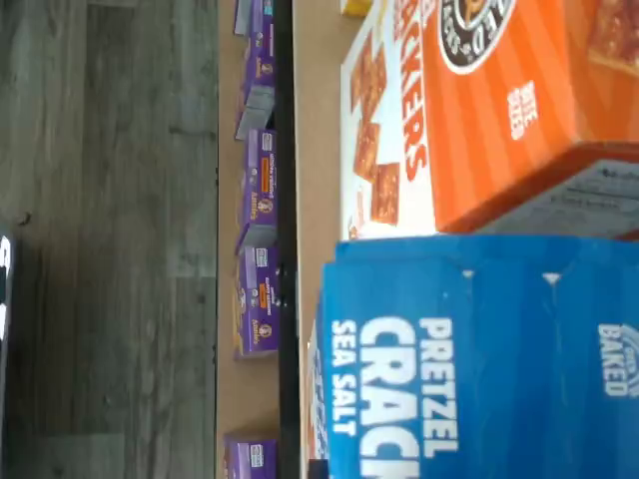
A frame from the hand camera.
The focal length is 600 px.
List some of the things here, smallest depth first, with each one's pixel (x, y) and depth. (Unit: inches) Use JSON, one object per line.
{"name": "orange cracker box", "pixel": [532, 106], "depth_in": 6.2}
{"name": "orange cracker box", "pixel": [385, 184], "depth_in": 10.6}
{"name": "purple box", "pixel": [257, 314], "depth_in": 30.2}
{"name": "purple box", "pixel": [257, 212], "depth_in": 31.6}
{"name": "purple box", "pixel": [257, 92], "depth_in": 34.3}

